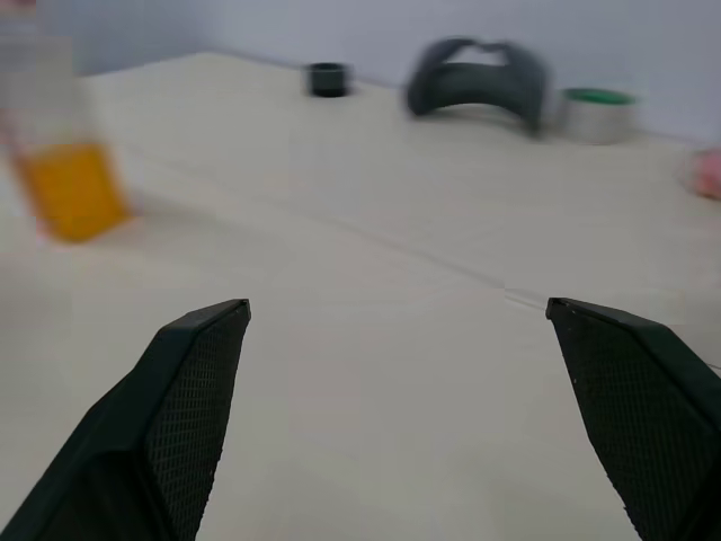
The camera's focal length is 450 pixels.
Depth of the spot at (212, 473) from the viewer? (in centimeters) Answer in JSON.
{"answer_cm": 7.7}

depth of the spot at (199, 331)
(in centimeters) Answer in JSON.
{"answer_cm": 7.5}

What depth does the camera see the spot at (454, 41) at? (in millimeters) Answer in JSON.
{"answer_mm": 502}

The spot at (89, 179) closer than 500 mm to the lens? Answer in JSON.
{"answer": true}

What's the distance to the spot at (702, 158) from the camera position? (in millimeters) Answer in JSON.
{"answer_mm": 404}

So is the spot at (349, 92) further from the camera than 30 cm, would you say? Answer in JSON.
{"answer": true}

